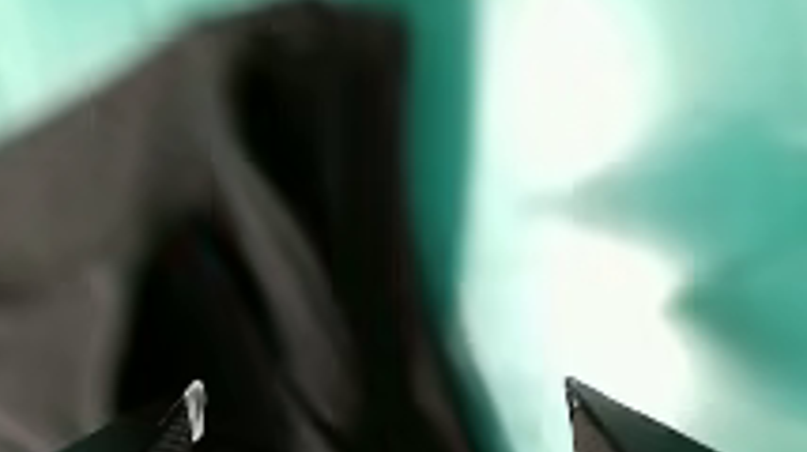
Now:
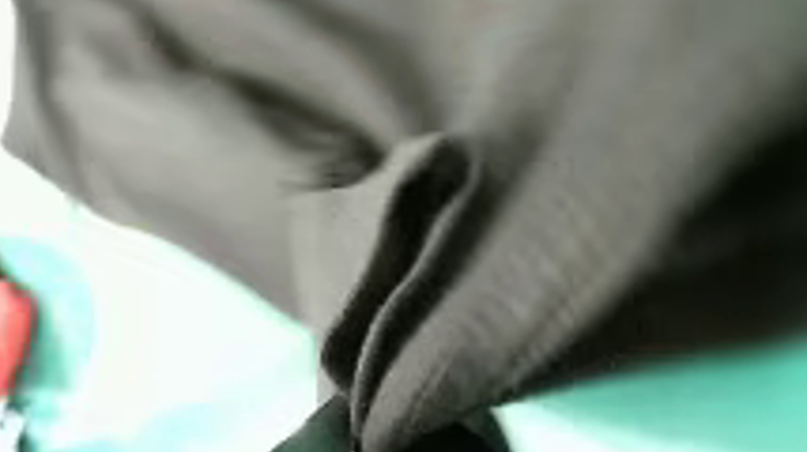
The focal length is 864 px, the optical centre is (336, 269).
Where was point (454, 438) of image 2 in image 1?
on the gripper
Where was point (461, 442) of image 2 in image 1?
on the gripper
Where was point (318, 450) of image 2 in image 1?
on the gripper
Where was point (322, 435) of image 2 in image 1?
on the gripper
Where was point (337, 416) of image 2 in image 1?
on the gripper
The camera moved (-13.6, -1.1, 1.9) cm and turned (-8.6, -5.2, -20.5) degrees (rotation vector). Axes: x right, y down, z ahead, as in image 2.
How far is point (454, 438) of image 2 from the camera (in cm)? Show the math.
Match in image 1: it moves with the camera, so can't triangulate
Estimated depth ≈ 13.5 cm
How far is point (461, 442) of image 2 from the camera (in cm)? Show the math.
Match in image 1: it moves with the camera, so can't triangulate
Estimated depth ≈ 13.4 cm
